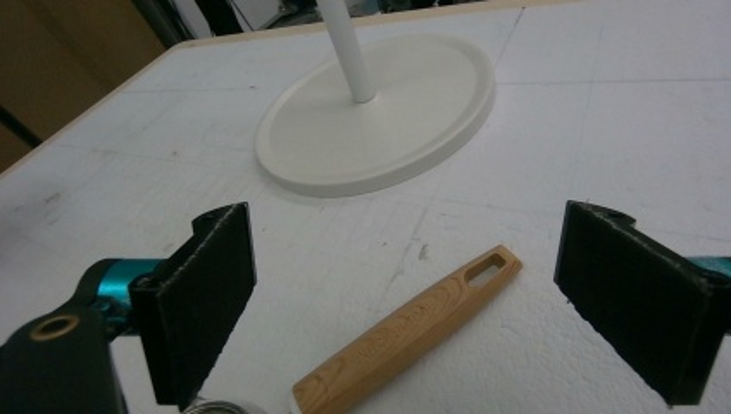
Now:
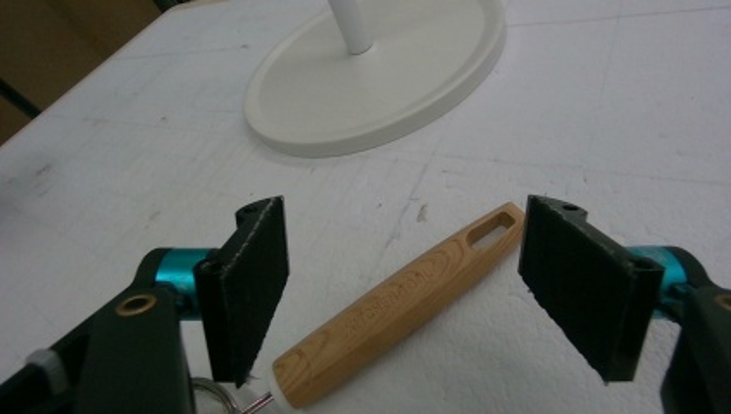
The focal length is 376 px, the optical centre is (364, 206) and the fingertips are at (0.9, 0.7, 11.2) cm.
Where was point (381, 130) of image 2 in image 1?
[386, 174]
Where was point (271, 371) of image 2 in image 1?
[291, 395]
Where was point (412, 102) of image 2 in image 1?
[414, 150]
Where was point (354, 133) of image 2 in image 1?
[360, 177]
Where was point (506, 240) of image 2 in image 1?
[498, 279]
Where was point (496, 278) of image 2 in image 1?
[489, 312]
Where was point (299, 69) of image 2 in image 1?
[307, 113]
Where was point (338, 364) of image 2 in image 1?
[353, 388]
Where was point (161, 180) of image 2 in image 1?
[173, 212]
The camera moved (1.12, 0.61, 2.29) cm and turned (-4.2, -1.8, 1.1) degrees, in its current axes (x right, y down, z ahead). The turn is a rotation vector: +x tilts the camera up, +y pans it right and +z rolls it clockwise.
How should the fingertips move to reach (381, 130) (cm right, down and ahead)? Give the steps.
In image 1: (386, 174)
Lens distortion: small
Without the rotation = (386, 174) rotated by (4.2, 1.8, -1.1) degrees = (397, 145)
Parallax in x = 397 - 381 = 16 px
Pixels from centre = 397 - 364 = 33 px
Depth = (focal length · move right - pixels from centre · move ahead) / parallax = (376 · 1.12 - 33 · 2.29) / 16 = (421.12 - 75.57) / 16 = 345.55 / 16 = 21.6 cm
Right of the camera = (x - centre x) · depth / focal length = (381 - 364) · 21.6 / 376 = 1.0 cm
Down from the camera = (y - centre y) · depth / focal length = (130 - 206) · 21.6 / 376 = -4.4 cm
From the fingertips = (right, down, depth) - fingertips = (1.0, -4.4, 21.6) - (0.9, 0.7, 11.2) = (0.1, -5.1, 10.4) cm
Would closing now pinch that exact spot? no
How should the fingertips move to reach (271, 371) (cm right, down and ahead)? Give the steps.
In image 1: (291, 395)
Lens distortion: small
Without the rotation = (291, 395) rotated by (4.2, 1.8, -1.1) degrees = (309, 362)
Parallax in x = 309 - 271 = 38 px
Pixels from centre = 309 - 364 = -55 px
Depth = (focal length · move right - pixels from centre · move ahead) / parallax = (376 · 1.12 - (-55) · 2.29) / 38 = (421.12 - (-125.95)) / 38 = 547.07 / 38 = 14.4 cm
Right of the camera = (x - centre x) · depth / focal length = (271 - 364) · 14.4 / 376 = -3.6 cm
Down from the camera = (y - centre y) · depth / focal length = (371 - 206) · 14.4 / 376 = 6.3 cm
From the fingertips = (right, down, depth) - fingertips = (-3.6, 6.3, 14.4) - (0.9, 0.7, 11.2) = (-4.5, 5.6, 3.2) cm
Would closing now pinch that exact spot? no
